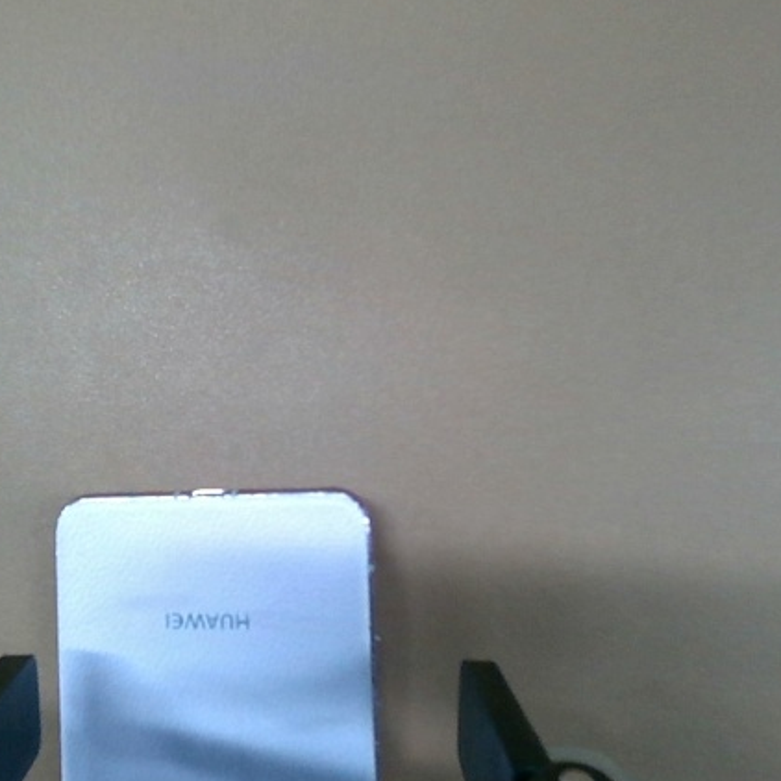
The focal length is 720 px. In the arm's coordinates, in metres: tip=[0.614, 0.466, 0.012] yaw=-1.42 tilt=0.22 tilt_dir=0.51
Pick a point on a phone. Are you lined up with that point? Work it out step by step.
Phone: at (217, 691)
Spot straight below the gripper: (255, 678)
Offset right in the image ≈ -0.008 m
Offset up in the image ≈ -0.002 m
Image right, in the arm's axes = (cos(yaw), sin(yaw)) = (cos(-1.42), sin(-1.42)) = (0.150, -0.989)
Image up, in the arm's axes = (-sin(yaw), cos(yaw)) = (0.989, 0.150)
Move = offset right × image right + offset up × image up = -0.008 × (0.150, -0.989) + (-0.002) × (0.989, 0.150) = (-0.003, 0.008) m
Goal = tip + move = (0.614, 0.466) + (-0.003, 0.008) = (0.611, 0.474) m
Distance to move = √((-0.003)² + 0.008²) = 0.009 m
Lined up (within 0.02 m)? 0.009 < 0.02, so yes
